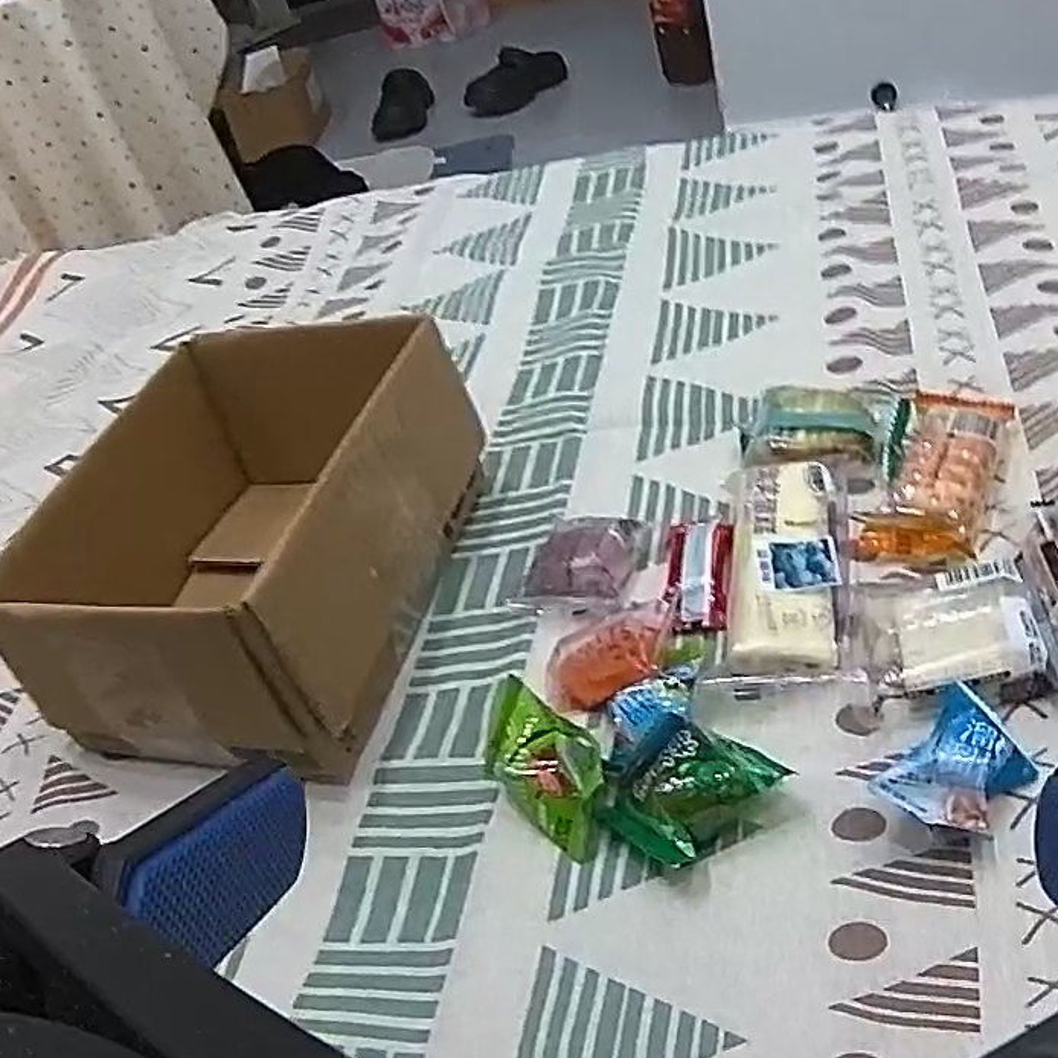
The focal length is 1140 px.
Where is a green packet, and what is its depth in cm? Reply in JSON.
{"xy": [546, 759], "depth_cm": 39.6}
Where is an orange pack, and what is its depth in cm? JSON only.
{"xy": [941, 467], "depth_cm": 48.4}
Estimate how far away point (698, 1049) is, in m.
0.32
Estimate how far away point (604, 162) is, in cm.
85.3
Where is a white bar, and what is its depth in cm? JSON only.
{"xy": [785, 569], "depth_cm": 44.8}
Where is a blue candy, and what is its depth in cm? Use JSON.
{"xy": [959, 755], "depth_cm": 35.8}
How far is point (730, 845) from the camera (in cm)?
38.3
